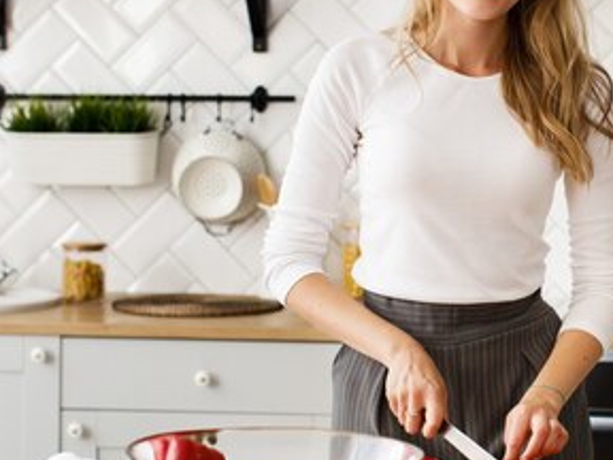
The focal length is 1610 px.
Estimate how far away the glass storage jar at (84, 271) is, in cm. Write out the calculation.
Edges: (84, 240), (84, 302)
Real size ≈ 15.3 cm
Size in the image = 302 - 240 = 62 px
Depth = focal length * real size / size in the image = 1610 * 15.3 / 62 = 397.3 cm
